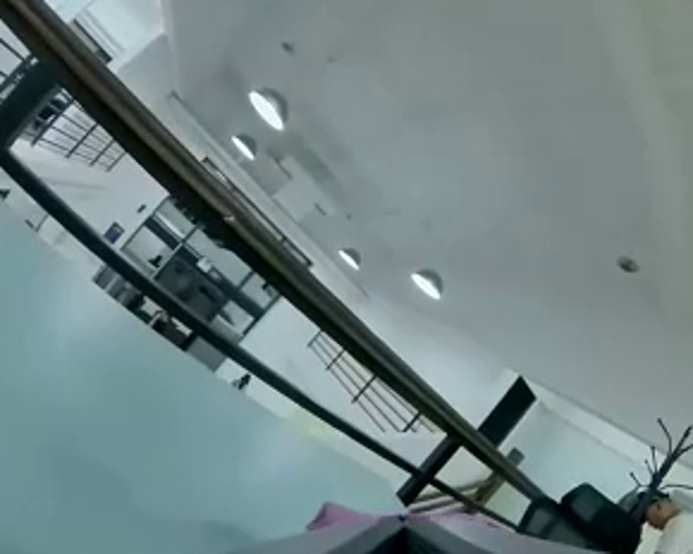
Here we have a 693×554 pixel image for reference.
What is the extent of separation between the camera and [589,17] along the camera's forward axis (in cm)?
186.1

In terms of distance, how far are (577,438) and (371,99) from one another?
5354mm

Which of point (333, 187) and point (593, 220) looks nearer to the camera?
point (593, 220)

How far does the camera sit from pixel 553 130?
267.9cm

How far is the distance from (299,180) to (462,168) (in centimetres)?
329.1

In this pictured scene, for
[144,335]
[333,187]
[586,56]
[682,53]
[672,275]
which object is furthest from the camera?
[333,187]

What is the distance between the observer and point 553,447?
14.294ft

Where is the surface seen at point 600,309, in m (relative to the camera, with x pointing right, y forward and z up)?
(2.938, 3.543, -0.310)

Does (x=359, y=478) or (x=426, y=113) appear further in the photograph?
(x=426, y=113)

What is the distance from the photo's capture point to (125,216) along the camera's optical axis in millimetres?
6005

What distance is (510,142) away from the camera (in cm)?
309.7

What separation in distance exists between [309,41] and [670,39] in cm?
345.2

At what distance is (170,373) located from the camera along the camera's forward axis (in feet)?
1.707

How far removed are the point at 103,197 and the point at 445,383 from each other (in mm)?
6296

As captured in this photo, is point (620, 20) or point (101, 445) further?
point (620, 20)

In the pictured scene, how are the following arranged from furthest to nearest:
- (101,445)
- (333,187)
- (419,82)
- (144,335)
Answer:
(333,187)
(419,82)
(144,335)
(101,445)

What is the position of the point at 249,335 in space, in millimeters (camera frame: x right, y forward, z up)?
(-2033, 7459, -1188)

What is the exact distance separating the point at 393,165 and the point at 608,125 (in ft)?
8.800

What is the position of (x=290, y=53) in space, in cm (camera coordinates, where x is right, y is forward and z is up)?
(-72.8, 411.7, 268.5)

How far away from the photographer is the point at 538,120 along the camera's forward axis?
2.724 metres

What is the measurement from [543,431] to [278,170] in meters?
6.104

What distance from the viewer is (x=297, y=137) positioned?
217.40 inches

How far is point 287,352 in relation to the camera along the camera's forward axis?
22.584ft
